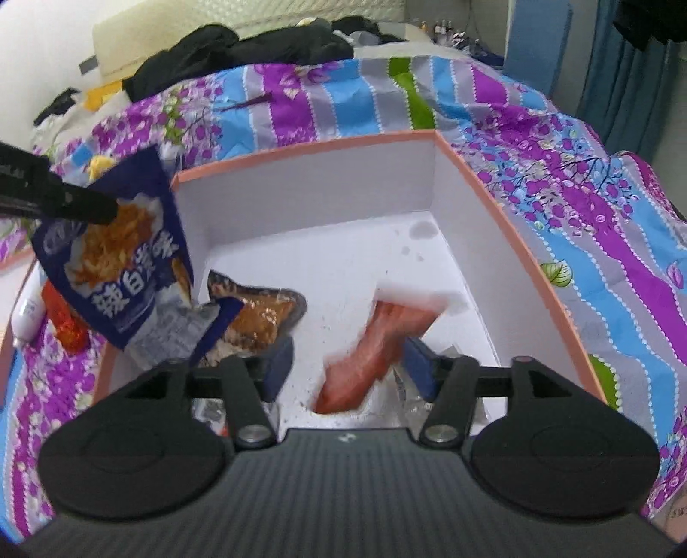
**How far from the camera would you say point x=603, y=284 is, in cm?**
29.5 centimetres

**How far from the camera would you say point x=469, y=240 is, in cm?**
29.7 centimetres

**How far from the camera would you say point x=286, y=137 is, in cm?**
54.3 centimetres

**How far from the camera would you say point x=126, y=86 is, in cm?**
71.3 centimetres

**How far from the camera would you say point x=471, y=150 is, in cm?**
48.5 centimetres

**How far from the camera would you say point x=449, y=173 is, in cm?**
31.7 centimetres

